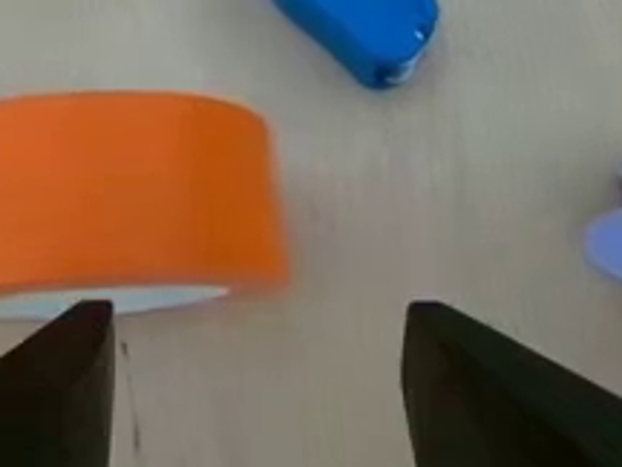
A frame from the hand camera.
[request] Point (188,318) or point (182,200), which one's closer?
[reply] Point (182,200)
[request] Calculate the distance from point (188,318) to point (1,36).
[reply] ~6.9 centimetres
[request] What's the length of the vector from point (53,148) to point (182,200)?
[reply] ~1.8 centimetres
